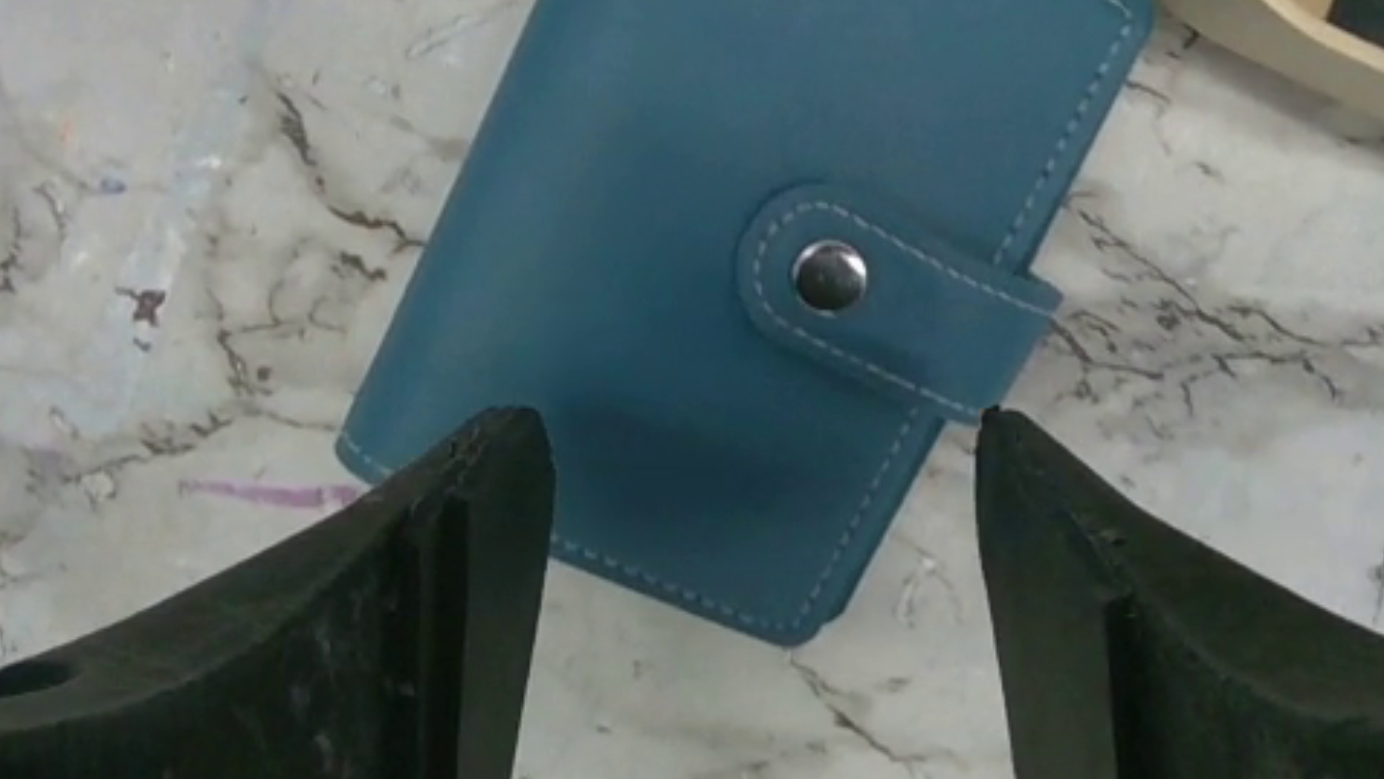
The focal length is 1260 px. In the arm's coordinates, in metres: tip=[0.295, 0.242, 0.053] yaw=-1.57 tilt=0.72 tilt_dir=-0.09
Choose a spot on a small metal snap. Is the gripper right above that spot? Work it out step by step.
Small metal snap: at (832, 276)
Where the gripper would land: (750, 396)
Gap right in the picture ≈ 0.011 m
Gap up in the picture ≈ 0.017 m
Picture right, in the arm's axes = (cos(yaw), sin(yaw)) = (cos(-1.57), sin(-1.57)) = (0.001, -1.000)
Picture up, in the arm's axes = (-sin(yaw), cos(yaw)) = (1.000, 0.001)
Move = gap right × picture right + gap up × picture up = 0.011 × (0.001, -1.000) + 0.017 × (1.000, 0.001) = (0.017, -0.011) m
Goal = tip + move = (0.295, 0.242) + (0.017, -0.011) = (0.312, 0.231) m
Length of the move = √(0.017² + (-0.011)²) = 0.02025 m
Lined up (within 0.02 m)? 0.02025 ≥ 0.02, so no
